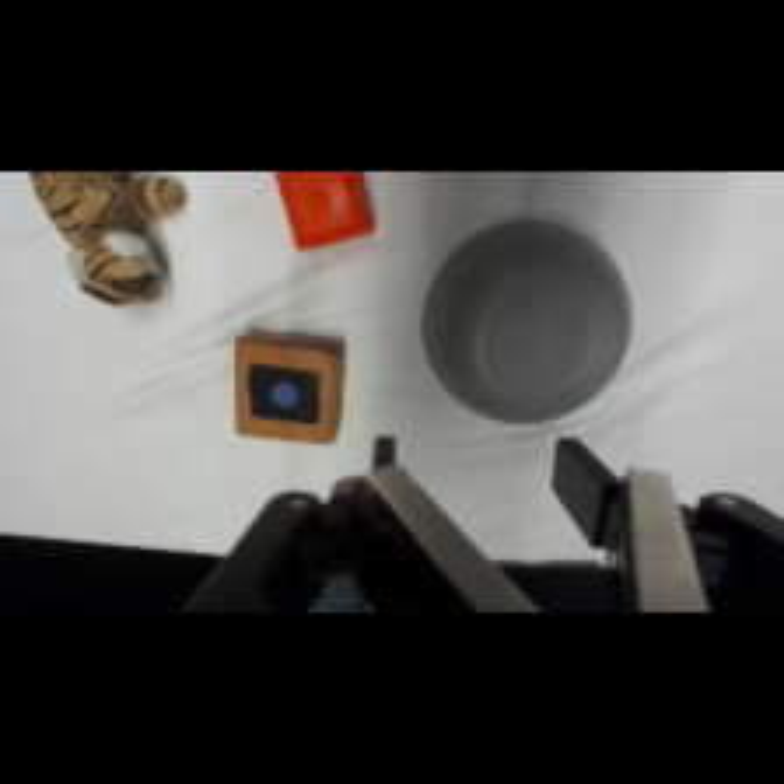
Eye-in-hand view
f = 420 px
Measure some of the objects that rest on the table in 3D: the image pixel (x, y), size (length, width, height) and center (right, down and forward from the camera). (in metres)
gray bowl: [530, 320], [0.152, 0.147, 0.067], [0.104, -0.056, 0.342] m

